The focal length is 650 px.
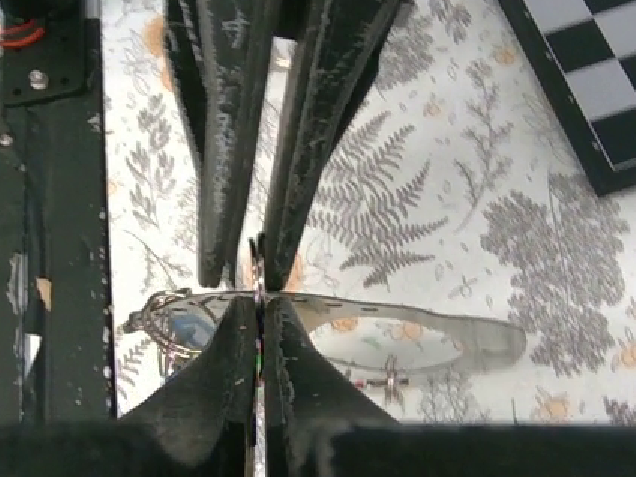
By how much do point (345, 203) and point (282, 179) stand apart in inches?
12.34

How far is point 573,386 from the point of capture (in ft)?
1.303

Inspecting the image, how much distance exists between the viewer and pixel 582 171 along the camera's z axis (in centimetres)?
43.9

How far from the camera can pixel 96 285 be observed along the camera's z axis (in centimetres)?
44.3

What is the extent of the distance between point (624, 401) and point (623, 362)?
0.074 ft

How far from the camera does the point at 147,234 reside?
0.452 meters

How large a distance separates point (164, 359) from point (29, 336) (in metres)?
0.107

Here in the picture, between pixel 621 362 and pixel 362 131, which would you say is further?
pixel 362 131

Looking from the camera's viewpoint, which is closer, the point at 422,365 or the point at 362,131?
the point at 422,365

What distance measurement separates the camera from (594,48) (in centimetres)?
44.5

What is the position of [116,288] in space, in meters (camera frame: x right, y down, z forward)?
(-0.141, 0.035, 0.442)

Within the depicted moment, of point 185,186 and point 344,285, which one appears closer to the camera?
point 344,285

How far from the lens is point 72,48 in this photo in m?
0.501

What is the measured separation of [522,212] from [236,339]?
1.163ft

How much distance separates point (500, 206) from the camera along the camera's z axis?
43.6 cm

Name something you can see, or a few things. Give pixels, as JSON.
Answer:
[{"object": "thin grey-silver keyring", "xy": [494, 342]}]

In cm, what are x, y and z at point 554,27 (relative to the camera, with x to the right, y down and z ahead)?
(16.0, -14.4, 45.3)

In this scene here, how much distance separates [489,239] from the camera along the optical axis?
0.430 meters
